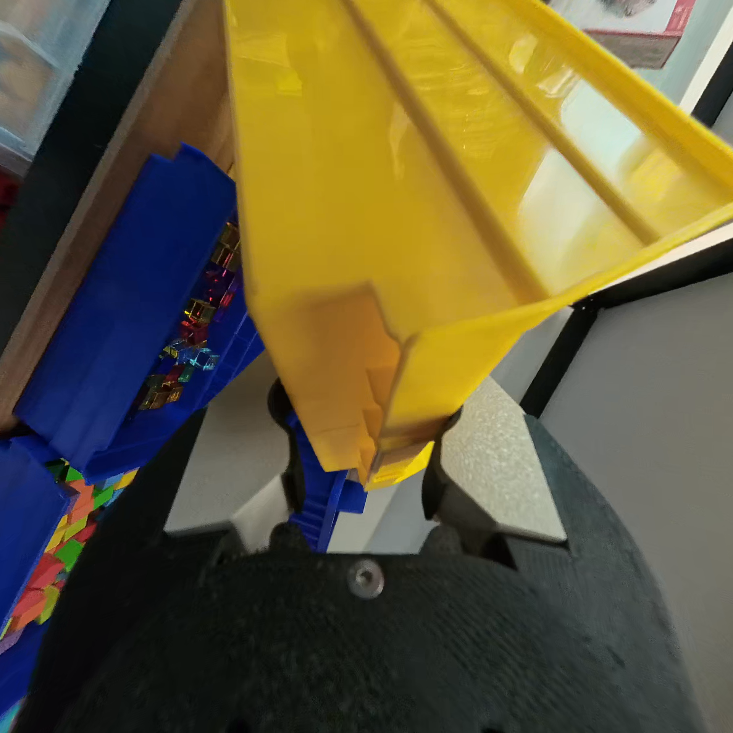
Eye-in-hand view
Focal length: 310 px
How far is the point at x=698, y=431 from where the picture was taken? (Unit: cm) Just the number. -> 38.5
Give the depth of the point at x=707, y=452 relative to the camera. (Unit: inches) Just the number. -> 14.1
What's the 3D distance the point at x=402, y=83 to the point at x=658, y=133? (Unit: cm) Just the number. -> 5.6
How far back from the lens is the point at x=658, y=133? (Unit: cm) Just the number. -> 6.2
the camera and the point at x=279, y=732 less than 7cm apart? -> yes
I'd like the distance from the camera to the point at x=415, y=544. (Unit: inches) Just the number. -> 33.0
